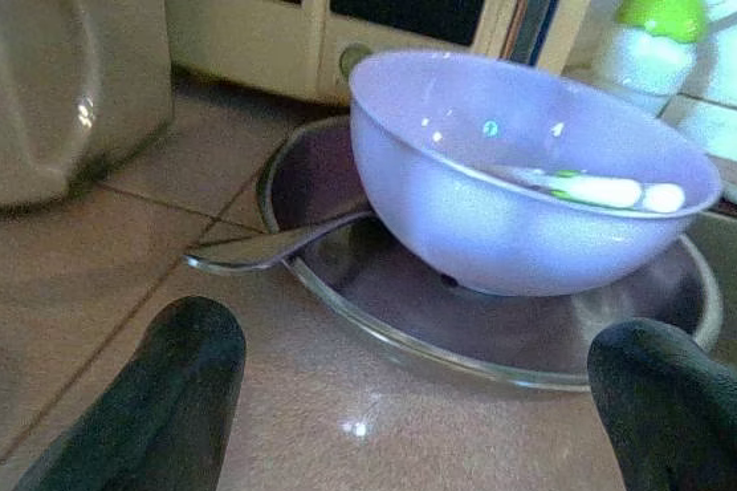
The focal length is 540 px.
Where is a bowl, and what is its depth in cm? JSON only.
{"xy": [436, 116], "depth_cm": 24.2}
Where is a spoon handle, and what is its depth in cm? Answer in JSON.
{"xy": [253, 252], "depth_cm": 16.0}
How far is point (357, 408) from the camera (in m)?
0.172
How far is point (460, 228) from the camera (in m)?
0.164
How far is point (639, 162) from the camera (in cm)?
22.7
